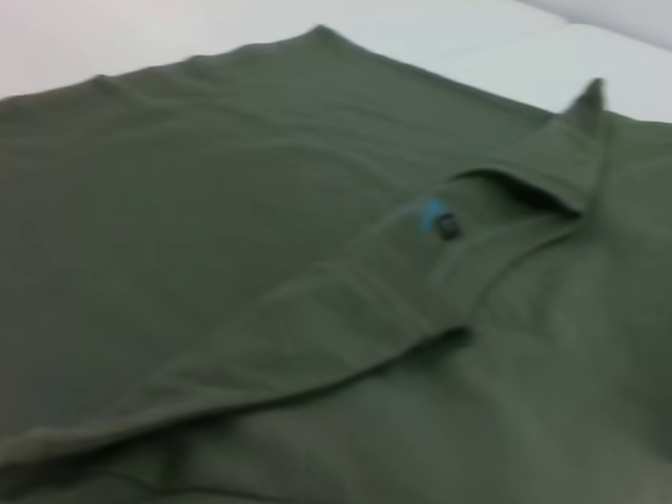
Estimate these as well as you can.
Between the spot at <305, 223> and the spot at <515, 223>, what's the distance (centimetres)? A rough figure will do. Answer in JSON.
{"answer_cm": 12}
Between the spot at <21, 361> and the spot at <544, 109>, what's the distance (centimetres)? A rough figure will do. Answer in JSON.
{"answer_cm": 43}
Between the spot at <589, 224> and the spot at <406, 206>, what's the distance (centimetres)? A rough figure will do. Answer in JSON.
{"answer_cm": 11}
